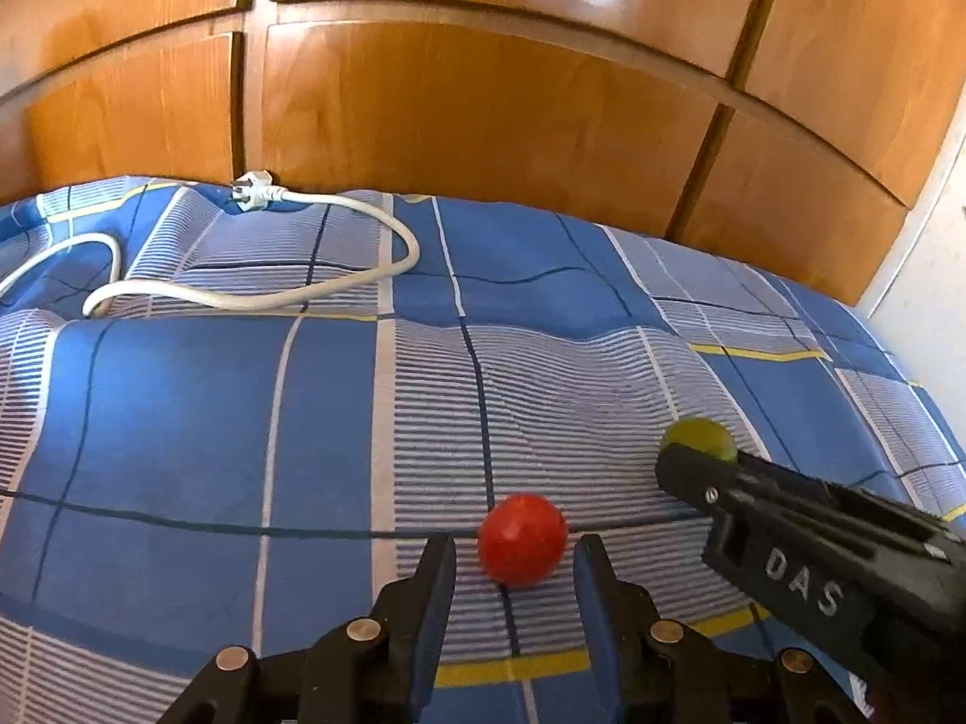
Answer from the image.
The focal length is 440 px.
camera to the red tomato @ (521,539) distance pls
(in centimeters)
11.9 centimeters
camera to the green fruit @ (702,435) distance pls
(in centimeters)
16.1 centimeters
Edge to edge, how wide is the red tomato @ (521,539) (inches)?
1.0 inches
